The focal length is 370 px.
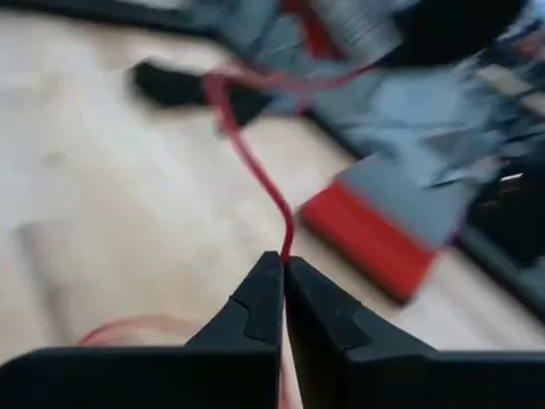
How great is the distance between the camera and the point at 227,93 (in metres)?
0.428

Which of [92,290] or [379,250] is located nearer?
[92,290]

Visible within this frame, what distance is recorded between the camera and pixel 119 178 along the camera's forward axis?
0.266 metres

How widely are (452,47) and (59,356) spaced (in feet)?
0.383

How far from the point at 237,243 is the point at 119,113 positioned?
0.175 meters

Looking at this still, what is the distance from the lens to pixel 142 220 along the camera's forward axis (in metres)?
0.245

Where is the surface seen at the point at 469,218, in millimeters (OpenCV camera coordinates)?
(1196, 87, 2300)

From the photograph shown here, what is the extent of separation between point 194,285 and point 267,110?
0.961 feet

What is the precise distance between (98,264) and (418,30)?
0.193 meters

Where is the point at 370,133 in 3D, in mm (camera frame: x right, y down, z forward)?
(738, -537, 2828)

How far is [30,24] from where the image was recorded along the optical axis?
390 mm

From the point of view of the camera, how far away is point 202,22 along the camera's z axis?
0.589m

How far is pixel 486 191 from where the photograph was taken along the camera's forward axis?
7.292 feet

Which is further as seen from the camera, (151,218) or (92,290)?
(151,218)

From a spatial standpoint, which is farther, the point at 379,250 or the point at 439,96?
the point at 439,96

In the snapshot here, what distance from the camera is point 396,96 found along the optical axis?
3.675 meters

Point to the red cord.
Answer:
(276,197)

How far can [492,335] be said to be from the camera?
307 millimetres
